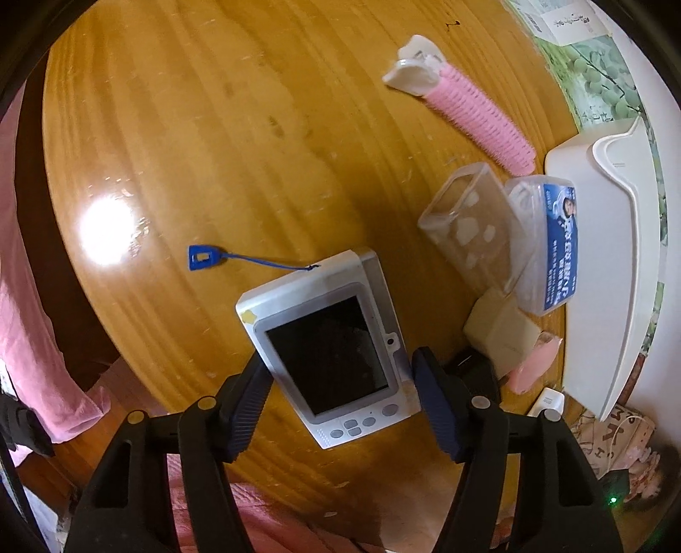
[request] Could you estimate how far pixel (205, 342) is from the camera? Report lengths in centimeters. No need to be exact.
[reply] 19 cm
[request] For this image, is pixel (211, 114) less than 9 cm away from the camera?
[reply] No
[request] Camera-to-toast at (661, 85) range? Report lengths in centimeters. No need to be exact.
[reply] Can't see any toast
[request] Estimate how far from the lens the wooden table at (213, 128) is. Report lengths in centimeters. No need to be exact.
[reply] 16 cm
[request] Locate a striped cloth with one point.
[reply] No striped cloth visible
